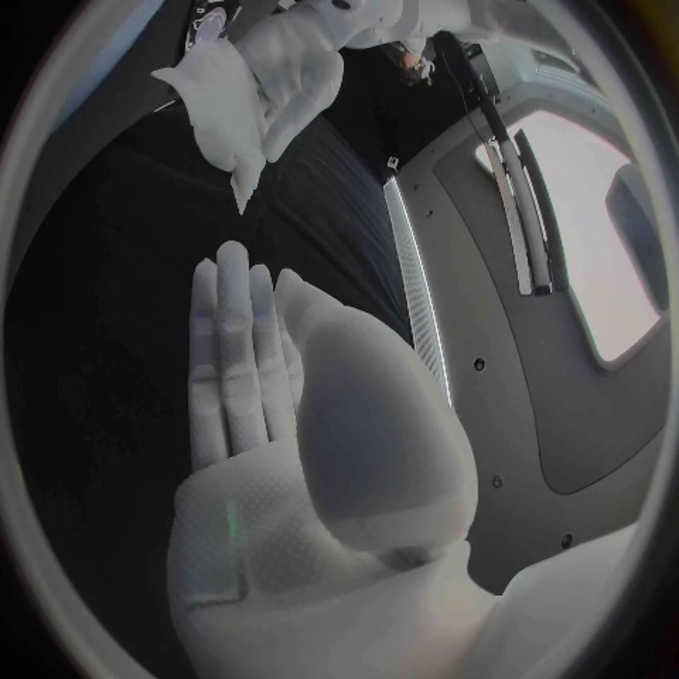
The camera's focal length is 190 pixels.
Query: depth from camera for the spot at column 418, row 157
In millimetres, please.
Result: About 2160 millimetres.
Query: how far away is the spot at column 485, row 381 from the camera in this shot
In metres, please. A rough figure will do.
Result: About 1.06 metres.
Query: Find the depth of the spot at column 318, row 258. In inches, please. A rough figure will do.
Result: About 37 inches.
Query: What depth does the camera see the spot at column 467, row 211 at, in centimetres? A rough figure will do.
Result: About 143 centimetres.
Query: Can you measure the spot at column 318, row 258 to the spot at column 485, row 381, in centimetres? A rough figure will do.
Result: About 127 centimetres.
